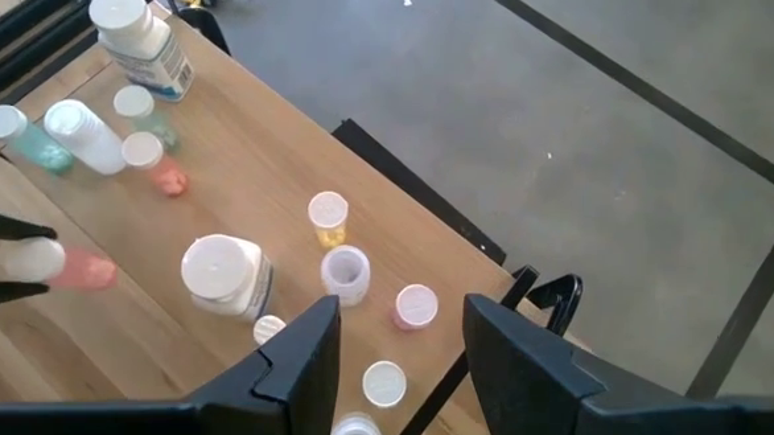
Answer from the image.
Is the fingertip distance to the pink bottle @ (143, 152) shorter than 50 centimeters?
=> Yep.
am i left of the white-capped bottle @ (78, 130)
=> Nope.
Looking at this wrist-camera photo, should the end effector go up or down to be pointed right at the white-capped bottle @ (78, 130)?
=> Go up to aim at the white-capped bottle @ (78, 130).
